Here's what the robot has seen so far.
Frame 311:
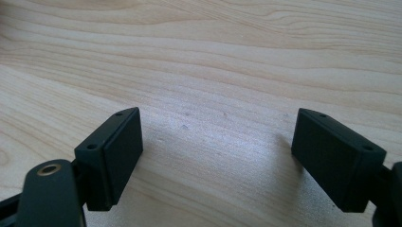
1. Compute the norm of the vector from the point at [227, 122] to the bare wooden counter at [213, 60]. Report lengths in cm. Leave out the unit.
4.3
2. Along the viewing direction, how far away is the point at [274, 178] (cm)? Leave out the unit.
9.5
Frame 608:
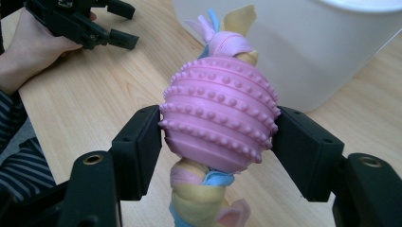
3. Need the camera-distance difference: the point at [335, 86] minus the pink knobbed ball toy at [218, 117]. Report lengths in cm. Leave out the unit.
10.2
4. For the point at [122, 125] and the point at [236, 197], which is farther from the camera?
point at [122, 125]
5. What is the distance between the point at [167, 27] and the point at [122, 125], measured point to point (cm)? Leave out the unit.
17.5
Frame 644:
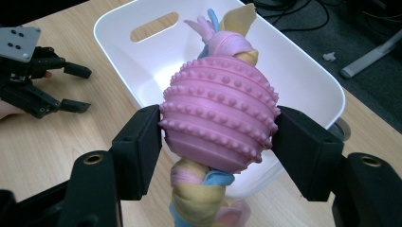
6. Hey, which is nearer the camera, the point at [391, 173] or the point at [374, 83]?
point at [391, 173]
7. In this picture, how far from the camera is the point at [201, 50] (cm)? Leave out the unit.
38.4
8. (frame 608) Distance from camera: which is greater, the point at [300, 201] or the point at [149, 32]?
point at [149, 32]
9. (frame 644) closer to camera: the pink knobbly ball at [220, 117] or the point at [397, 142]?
pink knobbly ball at [220, 117]
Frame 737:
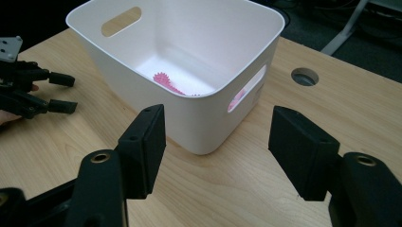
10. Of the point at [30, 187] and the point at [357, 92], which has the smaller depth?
point at [30, 187]
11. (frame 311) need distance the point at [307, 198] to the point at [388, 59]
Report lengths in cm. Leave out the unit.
10.8
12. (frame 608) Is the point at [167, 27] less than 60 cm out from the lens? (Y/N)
Y
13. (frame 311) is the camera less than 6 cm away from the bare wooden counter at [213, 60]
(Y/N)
N
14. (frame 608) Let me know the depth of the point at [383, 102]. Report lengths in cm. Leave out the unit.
23.3
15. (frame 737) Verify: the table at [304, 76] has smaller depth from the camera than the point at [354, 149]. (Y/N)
N
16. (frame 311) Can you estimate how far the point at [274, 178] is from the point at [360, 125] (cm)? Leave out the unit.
5.7
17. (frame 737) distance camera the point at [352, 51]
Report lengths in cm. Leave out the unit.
135.0
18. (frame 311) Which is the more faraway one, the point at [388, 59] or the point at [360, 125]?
point at [388, 59]
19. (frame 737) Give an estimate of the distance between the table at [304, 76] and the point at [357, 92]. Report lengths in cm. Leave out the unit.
9.3
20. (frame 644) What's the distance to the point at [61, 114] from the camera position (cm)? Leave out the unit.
34.4
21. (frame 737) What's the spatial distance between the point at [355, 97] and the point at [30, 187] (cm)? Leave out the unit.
53.5
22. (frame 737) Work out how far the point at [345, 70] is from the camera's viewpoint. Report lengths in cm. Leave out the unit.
39.1
